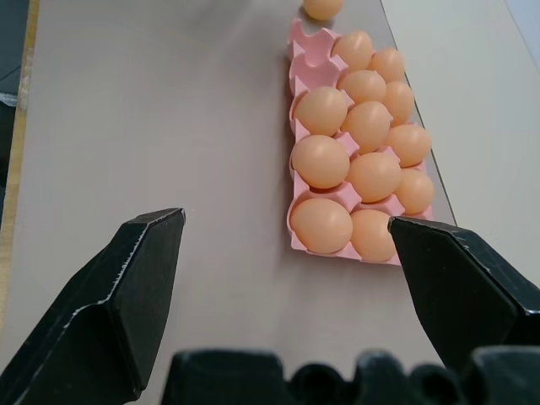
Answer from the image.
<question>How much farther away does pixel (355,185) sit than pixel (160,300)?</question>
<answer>180 mm</answer>
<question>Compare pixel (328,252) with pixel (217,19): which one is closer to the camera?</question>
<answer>pixel (328,252)</answer>
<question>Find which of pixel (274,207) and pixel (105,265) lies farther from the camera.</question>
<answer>pixel (274,207)</answer>
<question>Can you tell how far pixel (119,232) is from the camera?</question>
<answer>72 mm</answer>
